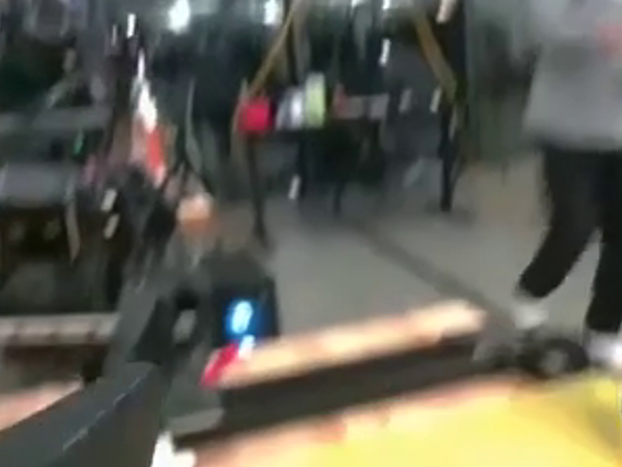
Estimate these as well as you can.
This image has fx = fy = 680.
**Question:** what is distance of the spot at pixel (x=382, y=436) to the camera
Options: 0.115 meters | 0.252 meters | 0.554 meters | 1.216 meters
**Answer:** 0.554 meters

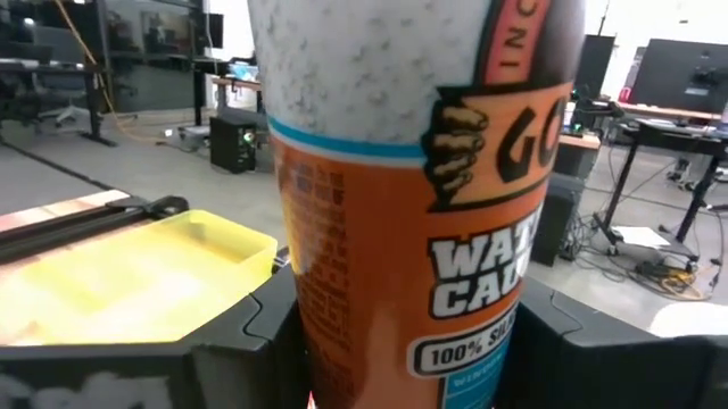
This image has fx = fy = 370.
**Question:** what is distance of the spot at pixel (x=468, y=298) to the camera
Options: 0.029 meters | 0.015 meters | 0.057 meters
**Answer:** 0.057 meters

